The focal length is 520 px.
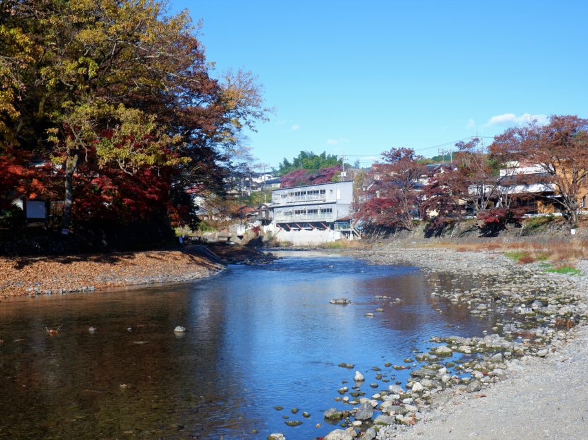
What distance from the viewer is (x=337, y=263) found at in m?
38.9

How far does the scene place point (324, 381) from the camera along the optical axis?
8.91 m

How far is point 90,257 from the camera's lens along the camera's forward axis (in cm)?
2381

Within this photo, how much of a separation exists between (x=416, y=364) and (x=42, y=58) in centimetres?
1913

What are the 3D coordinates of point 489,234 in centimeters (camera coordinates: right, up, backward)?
(1903, -145, -5025)

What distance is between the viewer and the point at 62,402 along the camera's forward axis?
7855mm

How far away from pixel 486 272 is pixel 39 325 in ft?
74.6

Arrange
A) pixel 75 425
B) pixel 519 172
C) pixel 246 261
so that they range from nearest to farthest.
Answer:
pixel 75 425 → pixel 246 261 → pixel 519 172

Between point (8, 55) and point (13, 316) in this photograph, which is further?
point (8, 55)

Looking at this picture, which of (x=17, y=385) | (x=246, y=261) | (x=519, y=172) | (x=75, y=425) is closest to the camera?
(x=75, y=425)

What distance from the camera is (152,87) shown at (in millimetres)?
25924

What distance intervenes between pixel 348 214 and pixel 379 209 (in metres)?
14.3

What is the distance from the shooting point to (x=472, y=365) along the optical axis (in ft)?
30.9

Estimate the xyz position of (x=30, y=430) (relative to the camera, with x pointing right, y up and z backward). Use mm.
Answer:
(-3429, -2750, -6812)

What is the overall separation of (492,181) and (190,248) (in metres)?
30.8

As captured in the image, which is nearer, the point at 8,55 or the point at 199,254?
the point at 8,55

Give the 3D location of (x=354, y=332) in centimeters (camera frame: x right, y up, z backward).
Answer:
(151, -282, -1300)

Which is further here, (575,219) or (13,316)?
(575,219)

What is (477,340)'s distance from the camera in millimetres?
11330

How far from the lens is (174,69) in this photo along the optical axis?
26.9m

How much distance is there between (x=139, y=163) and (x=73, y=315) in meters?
8.20

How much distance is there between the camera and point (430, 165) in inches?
2722

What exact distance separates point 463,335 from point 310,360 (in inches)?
159
